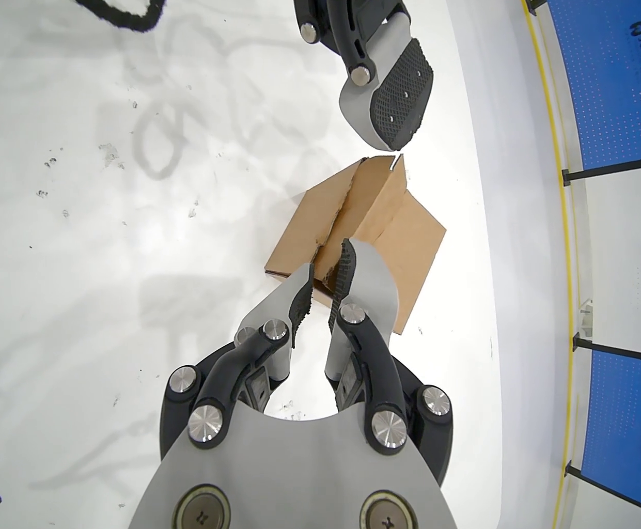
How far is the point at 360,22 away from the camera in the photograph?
0.088 metres

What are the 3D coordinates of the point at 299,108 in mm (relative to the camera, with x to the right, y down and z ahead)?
(-20, -139, 214)

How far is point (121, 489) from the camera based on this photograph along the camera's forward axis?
0.162m

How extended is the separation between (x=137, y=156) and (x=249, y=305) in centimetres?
13.4

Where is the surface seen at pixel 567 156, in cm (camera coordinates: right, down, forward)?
(207.3, -89.6, 199.9)

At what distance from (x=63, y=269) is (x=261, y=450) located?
179 millimetres

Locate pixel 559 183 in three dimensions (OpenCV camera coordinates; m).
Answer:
(1.934, -0.650, 1.964)

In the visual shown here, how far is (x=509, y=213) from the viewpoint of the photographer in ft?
5.207

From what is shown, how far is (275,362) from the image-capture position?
8.5 centimetres

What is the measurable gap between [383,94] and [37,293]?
0.228 meters

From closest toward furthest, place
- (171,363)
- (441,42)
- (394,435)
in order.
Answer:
(394,435) → (171,363) → (441,42)

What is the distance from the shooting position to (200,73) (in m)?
0.177

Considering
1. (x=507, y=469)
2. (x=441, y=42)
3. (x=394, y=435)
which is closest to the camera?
(x=394, y=435)

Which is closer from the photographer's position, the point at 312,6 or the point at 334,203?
the point at 312,6

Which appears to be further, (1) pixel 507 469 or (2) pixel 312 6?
(1) pixel 507 469

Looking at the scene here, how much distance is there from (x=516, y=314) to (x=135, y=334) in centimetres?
209.2

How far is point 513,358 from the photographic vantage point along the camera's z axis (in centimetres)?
167.9

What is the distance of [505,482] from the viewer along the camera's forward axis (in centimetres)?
174.5

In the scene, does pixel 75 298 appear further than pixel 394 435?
Yes

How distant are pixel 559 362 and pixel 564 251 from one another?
92.6cm

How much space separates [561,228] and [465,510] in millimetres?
2497

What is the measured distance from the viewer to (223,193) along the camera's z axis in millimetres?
189

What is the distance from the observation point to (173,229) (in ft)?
0.570
